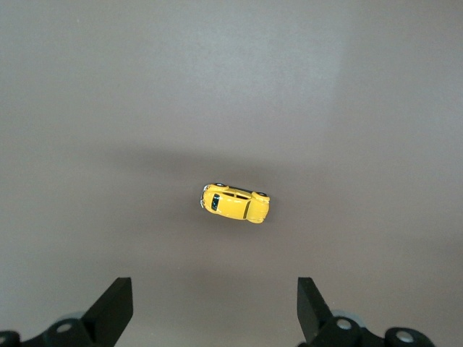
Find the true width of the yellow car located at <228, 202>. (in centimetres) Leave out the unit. 4.9
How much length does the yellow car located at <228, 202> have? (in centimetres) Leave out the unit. 10.6
